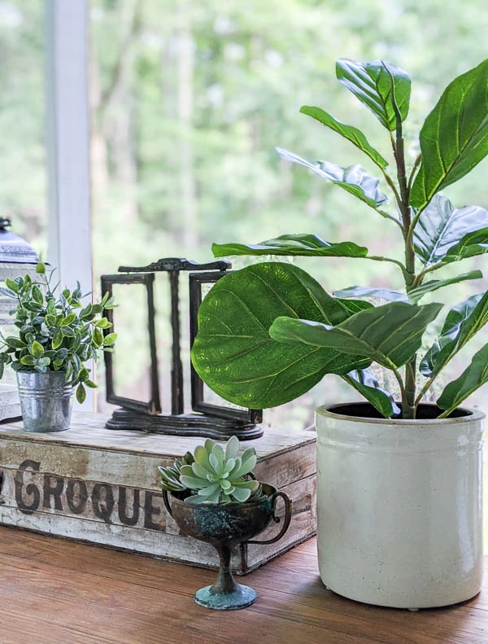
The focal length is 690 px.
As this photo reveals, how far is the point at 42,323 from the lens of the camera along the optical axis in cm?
114

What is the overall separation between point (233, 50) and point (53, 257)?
3643 millimetres

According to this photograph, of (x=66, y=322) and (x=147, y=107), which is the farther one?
(x=147, y=107)

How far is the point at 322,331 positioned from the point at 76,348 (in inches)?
22.6

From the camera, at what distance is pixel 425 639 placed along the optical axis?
759 mm

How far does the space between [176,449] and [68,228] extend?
0.70m

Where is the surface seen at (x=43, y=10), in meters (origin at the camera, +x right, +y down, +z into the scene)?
(-0.43, -0.67, 1.48)

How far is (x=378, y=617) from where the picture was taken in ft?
2.67

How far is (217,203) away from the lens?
4.69 metres

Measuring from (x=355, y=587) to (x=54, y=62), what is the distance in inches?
48.0

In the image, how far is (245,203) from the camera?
15.1 feet

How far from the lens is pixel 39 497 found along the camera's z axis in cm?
111

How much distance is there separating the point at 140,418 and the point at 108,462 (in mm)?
142

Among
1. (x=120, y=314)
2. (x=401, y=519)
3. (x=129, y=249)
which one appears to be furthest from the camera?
(x=129, y=249)

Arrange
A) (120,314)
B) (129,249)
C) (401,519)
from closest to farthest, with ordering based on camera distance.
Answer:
1. (401,519)
2. (120,314)
3. (129,249)

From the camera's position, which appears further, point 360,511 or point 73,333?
point 73,333

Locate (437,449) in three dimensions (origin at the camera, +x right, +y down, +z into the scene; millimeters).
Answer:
(225, 147, 800)

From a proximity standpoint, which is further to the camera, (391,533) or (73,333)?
(73,333)

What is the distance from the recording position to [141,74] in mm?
4910

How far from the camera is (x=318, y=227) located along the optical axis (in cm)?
428

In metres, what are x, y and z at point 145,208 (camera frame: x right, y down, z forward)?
(-0.69, -0.80, 4.86)

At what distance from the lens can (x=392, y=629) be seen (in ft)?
2.57

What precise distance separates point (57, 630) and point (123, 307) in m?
2.80
